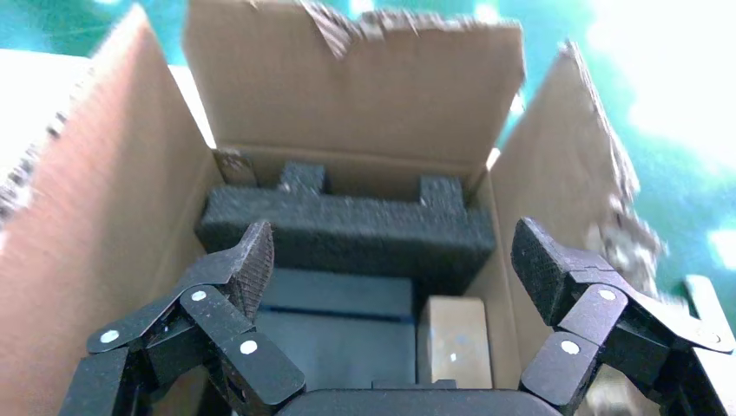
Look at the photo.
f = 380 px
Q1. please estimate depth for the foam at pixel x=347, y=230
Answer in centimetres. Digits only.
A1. 31.2

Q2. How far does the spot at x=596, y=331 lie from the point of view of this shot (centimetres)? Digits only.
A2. 8.5

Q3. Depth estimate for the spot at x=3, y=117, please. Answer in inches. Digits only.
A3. 16.5

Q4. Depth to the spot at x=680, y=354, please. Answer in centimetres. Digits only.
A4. 8.6

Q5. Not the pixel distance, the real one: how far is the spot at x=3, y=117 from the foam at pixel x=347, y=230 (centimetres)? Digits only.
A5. 42.3

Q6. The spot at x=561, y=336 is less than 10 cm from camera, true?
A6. Yes.

